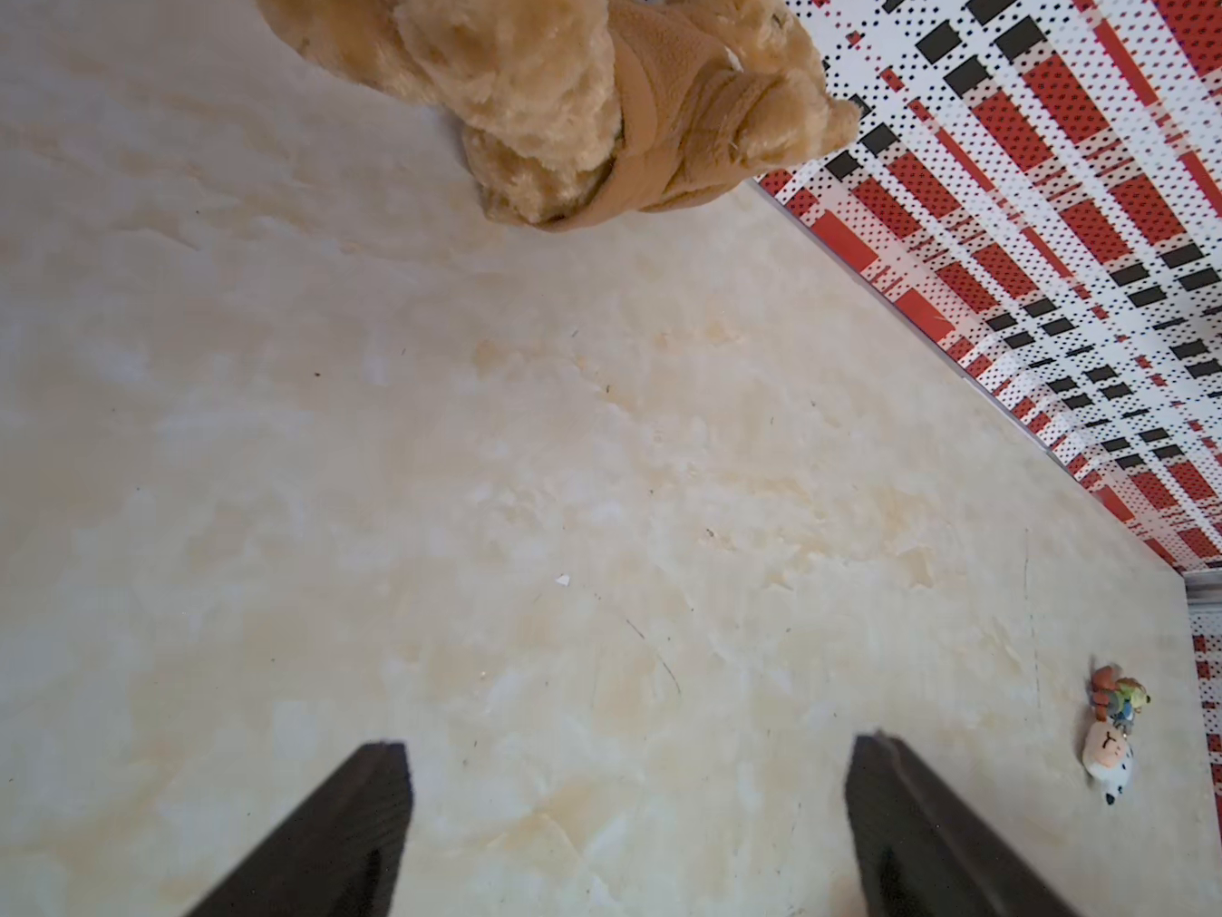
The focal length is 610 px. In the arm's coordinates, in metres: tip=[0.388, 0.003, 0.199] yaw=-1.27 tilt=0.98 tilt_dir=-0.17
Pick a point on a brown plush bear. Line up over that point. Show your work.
Brown plush bear: at (621, 104)
Going straight down, the gripper lands at: (364, 713)
Offset right in the image ≈ 0.051 m
Offset up in the image ≈ 0.228 m
Image right, in the arm's axes = (cos(yaw), sin(yaw)) = (cos(-1.27), sin(-1.27)) = (0.296, -0.955)
Image up, in the arm's axes = (-sin(yaw), cos(yaw)) = (0.955, 0.296)
Move = offset right × image right + offset up × image up = 0.051 × (0.296, -0.955) + 0.228 × (0.955, 0.296) = (0.233, 0.019) m
Goal = tip + move = (0.388, 0.003) + (0.233, 0.019) = (0.621, 0.022) m
Distance to move = √(0.233² + 0.019²) = 0.234 m
Lined up before the move (within 0.02 m)? 0.234 ≥ 0.02, so no
